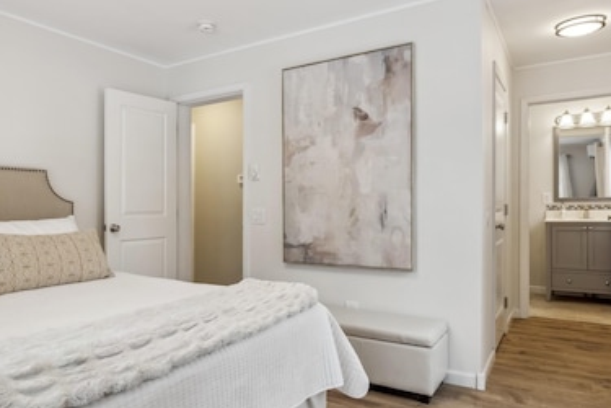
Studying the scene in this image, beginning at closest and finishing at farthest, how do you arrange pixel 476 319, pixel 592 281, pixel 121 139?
pixel 476 319, pixel 121 139, pixel 592 281

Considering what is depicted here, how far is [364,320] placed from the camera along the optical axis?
2989 millimetres

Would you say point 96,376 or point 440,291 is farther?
point 440,291

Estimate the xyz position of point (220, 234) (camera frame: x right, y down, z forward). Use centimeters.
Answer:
(-97, 34, 516)

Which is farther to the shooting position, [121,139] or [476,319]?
[121,139]

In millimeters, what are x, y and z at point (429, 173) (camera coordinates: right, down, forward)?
(758, -186, 3136)

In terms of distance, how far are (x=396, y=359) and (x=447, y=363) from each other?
1.46 ft

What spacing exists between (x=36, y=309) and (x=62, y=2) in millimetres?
2020

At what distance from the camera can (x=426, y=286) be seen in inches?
124

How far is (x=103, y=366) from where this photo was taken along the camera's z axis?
1128 mm

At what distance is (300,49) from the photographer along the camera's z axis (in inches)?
141

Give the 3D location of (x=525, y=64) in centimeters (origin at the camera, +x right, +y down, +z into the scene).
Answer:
(199, -128, 476)

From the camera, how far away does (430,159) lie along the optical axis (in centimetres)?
313

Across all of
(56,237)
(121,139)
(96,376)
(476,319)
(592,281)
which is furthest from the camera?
(592,281)

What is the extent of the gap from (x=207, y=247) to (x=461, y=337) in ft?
9.95

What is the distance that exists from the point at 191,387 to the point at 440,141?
91.3 inches

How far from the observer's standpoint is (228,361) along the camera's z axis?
149 centimetres

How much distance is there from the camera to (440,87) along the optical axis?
310cm

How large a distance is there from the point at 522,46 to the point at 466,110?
1570 millimetres

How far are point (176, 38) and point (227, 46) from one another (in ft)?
1.42

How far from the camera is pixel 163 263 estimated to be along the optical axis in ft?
13.0

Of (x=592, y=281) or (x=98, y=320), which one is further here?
(x=592, y=281)

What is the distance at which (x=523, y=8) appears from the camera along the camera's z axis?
11.0 ft
